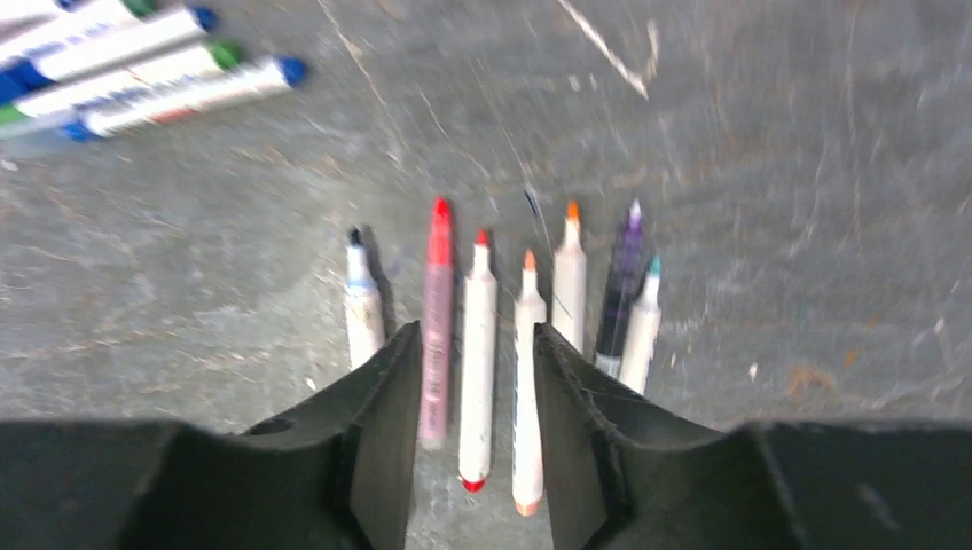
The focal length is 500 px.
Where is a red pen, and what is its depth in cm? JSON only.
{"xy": [437, 315], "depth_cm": 20.9}
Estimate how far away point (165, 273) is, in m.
0.220
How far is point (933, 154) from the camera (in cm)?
18.7
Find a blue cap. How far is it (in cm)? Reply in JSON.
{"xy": [291, 65], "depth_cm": 19.3}
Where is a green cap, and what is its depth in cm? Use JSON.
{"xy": [224, 50], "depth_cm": 19.3}
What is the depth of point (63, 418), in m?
0.235
